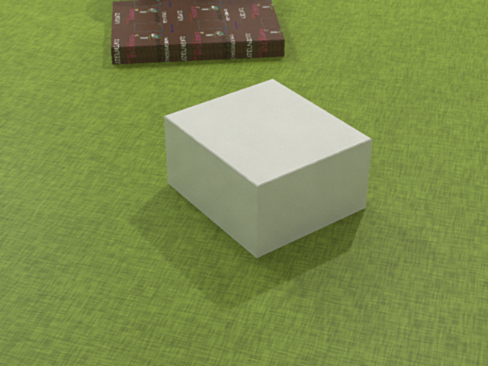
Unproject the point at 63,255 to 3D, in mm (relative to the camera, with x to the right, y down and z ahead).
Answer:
(-138, 55, 678)

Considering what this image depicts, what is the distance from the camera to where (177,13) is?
1012mm

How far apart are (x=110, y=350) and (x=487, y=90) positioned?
49.9cm

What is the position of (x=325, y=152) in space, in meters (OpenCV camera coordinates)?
(0.062, -0.023, 0.674)

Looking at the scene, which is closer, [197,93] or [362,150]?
[362,150]

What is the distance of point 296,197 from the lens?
669 mm

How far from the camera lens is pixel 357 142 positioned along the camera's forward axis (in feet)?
2.251

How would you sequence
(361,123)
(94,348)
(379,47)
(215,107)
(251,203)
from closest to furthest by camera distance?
1. (94,348)
2. (251,203)
3. (215,107)
4. (361,123)
5. (379,47)

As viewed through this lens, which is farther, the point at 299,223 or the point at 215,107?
the point at 215,107

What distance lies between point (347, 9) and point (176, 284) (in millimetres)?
537

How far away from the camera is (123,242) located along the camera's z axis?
0.691m

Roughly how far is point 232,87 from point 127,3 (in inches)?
8.37

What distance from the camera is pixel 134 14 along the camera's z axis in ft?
3.315

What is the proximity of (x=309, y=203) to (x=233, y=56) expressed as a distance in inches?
12.65

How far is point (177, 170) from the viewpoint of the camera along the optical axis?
0.735m

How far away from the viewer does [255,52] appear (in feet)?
3.143

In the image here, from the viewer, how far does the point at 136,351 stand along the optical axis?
1.943 feet
